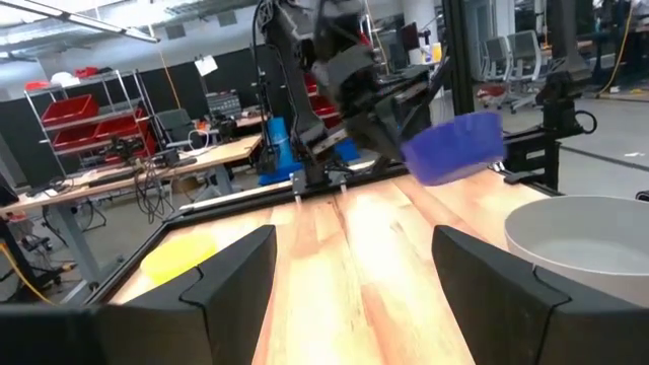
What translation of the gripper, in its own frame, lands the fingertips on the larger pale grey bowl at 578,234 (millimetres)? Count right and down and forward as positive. [286, 130, 246]
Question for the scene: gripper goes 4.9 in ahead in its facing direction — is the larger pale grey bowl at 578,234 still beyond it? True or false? True.
